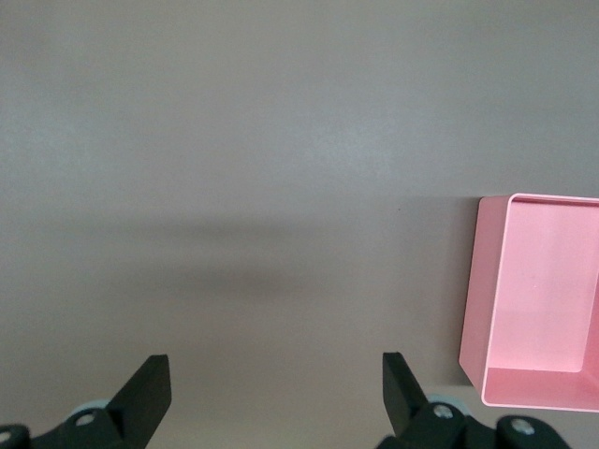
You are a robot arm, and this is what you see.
**Let me know whether pixel x=374, y=377 is farther from the camera than 160 centimetres. Return a boolean.**
false

**depth of pixel x=106, y=30**
About 56.5 centimetres.

**the depth at pixel x=308, y=47?**
I'd estimate 57.0 centimetres.

**Tell me how far into the scene pixel x=249, y=417 sits, measured from the camera.**
Depth: 65.0 centimetres.

**Tell me how far into the scene pixel x=520, y=57 sits, measured from the camera.**
Depth: 57.3 centimetres.

**Find the depth of pixel x=251, y=181.**
Approximately 59.6 centimetres.

**Judging from the image, how far is pixel x=374, y=377 from pixel x=251, y=181?**
Around 40.6 centimetres.

